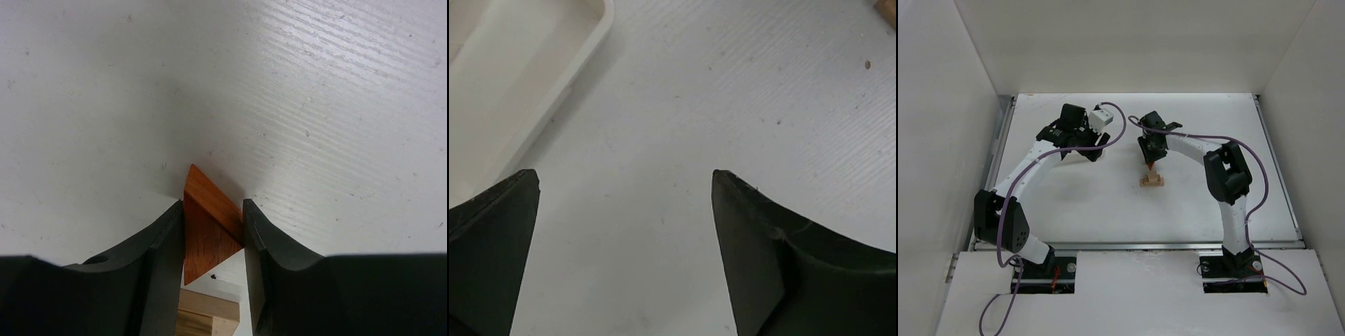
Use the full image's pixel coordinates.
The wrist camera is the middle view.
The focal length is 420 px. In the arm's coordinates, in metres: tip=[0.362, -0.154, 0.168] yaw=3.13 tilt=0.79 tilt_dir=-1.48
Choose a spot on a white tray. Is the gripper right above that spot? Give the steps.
White tray: at (598, 0)
Spot straight below the gripper: (650, 133)
Offset right in the picture ≈ -0.028 m
Offset up in the picture ≈ 0.085 m
Picture right, in the arm's axes = (cos(yaw), sin(yaw)) = (cos(3.13), sin(3.13)) = (-1.000, 0.012)
Picture up, in the arm's axes = (-sin(yaw), cos(yaw)) = (-0.012, -1.000)
Move = offset right * picture right + offset up * picture up = -0.028 * (-1.000, 0.012) + 0.085 * (-0.012, -1.000) = (0.027, -0.085) m
Goal = tip + move = (0.362, -0.154) + (0.027, -0.085) = (0.389, -0.239) m
Length of the move = sqrt(0.027^2 + (-0.085)^2) = 0.089 m
Lined up (within 0.02 m)? 0.089 >= 0.02, so no
